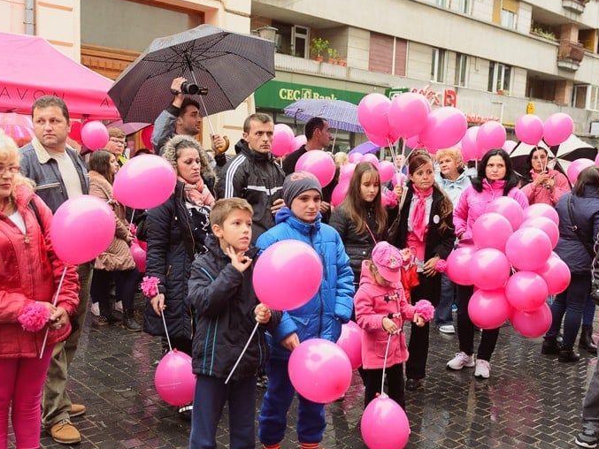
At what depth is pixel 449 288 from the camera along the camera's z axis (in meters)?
7.54

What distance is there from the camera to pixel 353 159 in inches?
374

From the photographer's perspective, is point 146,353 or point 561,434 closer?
point 561,434

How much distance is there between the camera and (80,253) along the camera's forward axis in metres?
3.29

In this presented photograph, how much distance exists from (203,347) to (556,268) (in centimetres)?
360

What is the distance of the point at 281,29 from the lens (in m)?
20.1

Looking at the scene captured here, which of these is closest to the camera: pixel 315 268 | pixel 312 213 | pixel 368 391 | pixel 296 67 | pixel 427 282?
pixel 315 268

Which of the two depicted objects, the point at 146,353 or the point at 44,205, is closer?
the point at 44,205

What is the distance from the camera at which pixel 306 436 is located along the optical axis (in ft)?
12.6

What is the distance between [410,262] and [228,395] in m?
2.01

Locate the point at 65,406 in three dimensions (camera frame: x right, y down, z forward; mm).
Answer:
(-1638, 1272, 4271)

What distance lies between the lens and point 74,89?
23.2 ft

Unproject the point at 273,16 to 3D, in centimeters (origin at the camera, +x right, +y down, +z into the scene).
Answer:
(-80, -648, 1931)

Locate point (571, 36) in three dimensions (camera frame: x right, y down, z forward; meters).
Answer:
(13.38, -9.25, 30.42)

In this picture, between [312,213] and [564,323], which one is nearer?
[312,213]

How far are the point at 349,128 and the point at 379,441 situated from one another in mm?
7185

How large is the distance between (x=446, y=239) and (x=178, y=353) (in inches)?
101

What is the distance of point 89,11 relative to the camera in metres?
11.4

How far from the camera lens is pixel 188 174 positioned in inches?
176

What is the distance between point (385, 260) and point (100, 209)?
188cm

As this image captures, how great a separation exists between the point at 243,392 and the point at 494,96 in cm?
2484

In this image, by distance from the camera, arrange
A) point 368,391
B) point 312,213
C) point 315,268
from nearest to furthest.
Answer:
point 315,268 → point 312,213 → point 368,391

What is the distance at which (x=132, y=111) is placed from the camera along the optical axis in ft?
17.6
